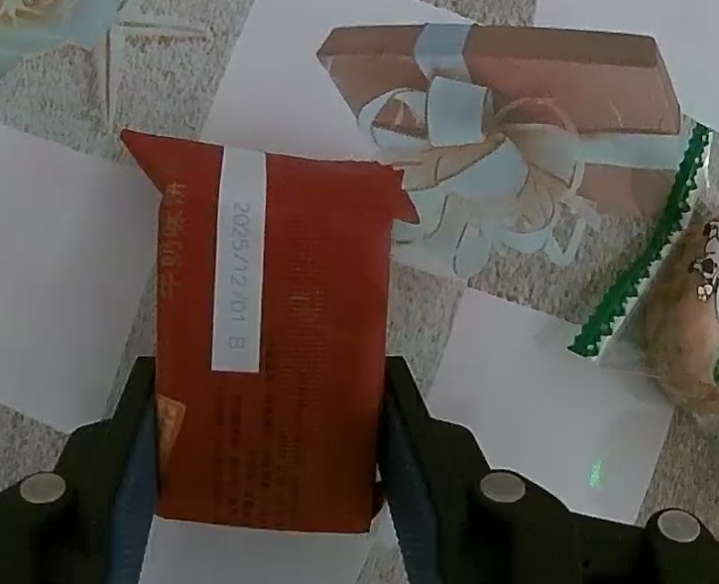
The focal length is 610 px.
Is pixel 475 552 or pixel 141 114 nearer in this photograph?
pixel 475 552

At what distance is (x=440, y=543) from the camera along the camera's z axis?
7.5 cm

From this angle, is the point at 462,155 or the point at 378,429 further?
the point at 462,155

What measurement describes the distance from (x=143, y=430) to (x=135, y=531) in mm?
18

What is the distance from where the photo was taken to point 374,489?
0.362 feet

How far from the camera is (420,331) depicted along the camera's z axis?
5.18 inches

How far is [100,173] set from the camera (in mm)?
123

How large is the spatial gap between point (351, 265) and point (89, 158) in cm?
6.6

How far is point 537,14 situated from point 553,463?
109mm

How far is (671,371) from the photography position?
0.125m

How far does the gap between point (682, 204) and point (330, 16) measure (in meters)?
0.095

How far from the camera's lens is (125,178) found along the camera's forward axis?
12.4 centimetres

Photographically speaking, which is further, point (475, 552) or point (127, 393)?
point (127, 393)

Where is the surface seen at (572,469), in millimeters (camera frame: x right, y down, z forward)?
(52, 43, 136)

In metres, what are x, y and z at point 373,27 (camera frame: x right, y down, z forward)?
(0.005, -0.061, 0.132)

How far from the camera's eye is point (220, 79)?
0.417 ft

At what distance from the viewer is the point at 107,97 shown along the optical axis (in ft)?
0.405
